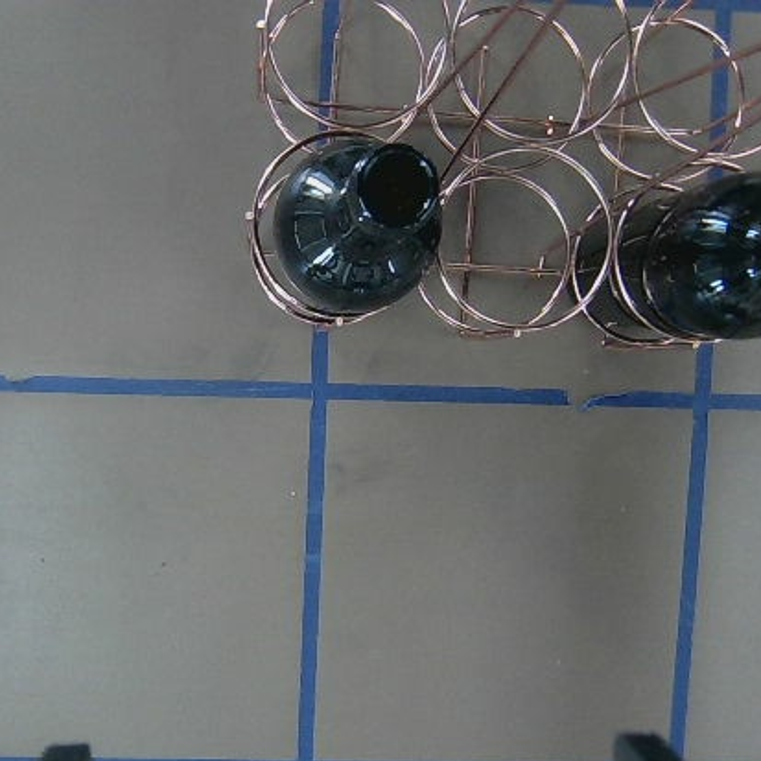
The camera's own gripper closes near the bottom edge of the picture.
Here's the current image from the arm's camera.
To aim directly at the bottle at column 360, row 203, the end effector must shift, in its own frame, up.
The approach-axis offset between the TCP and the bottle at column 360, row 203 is 11.3 cm.
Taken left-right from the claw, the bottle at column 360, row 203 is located 1.1 cm right.
